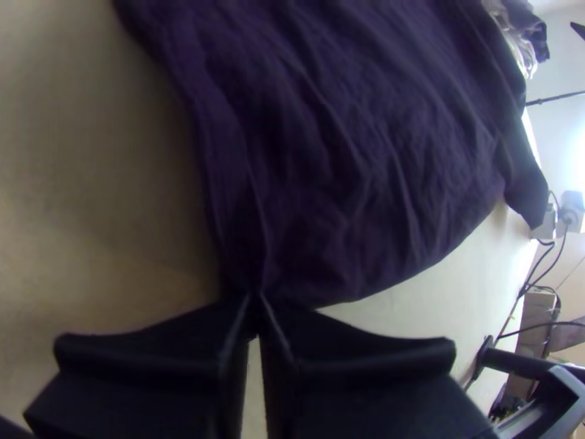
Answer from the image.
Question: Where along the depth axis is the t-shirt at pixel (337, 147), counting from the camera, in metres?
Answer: About 0.144 metres from the camera.

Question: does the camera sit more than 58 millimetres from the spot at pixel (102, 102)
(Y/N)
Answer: Y

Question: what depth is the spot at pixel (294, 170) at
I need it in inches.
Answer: Close to 5.2 inches.

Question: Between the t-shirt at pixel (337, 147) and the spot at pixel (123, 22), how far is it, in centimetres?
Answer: About 13.1 centimetres.

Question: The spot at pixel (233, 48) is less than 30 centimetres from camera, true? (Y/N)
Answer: Y

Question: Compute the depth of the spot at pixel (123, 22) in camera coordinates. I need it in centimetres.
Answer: 9.5 centimetres or so.

